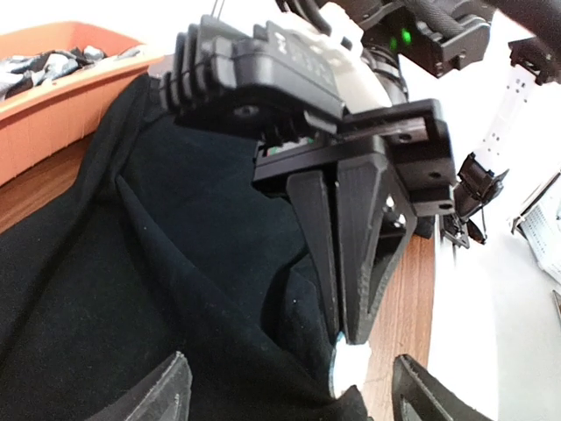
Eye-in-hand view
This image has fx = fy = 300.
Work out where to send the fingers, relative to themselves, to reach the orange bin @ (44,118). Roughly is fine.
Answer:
left 10in; up 4in; forward 7in
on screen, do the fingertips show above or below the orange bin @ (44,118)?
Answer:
below
